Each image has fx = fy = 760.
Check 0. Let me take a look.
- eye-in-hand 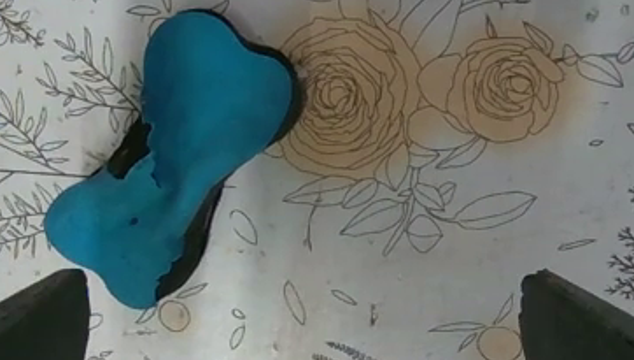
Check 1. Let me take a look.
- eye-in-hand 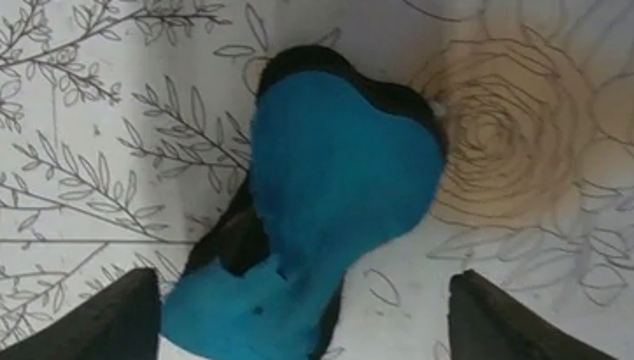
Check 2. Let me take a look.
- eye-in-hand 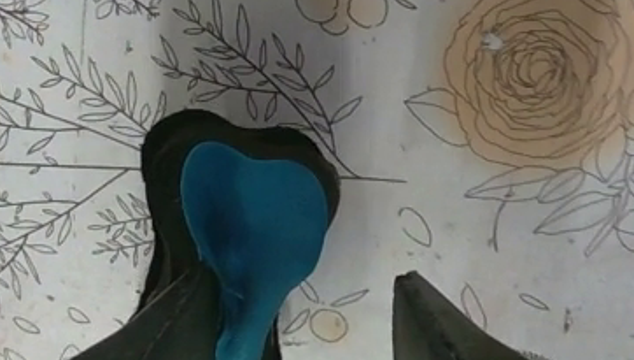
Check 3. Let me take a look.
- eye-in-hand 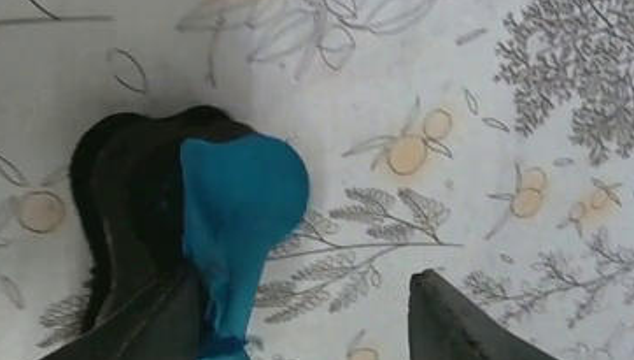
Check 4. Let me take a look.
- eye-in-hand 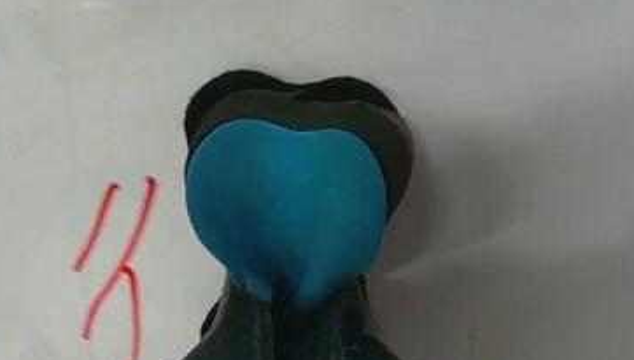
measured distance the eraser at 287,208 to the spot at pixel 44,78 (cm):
6
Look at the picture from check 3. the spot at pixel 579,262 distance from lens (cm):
24
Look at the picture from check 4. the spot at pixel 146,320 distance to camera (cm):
17
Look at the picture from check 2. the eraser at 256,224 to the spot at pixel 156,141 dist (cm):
3
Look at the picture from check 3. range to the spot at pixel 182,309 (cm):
13
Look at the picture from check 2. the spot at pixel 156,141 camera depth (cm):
16
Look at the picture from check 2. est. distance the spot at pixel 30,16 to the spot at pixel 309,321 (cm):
10
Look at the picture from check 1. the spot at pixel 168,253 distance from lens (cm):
18
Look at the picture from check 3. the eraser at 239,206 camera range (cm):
15
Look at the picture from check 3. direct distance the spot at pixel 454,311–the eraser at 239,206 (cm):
6
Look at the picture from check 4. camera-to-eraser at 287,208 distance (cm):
12
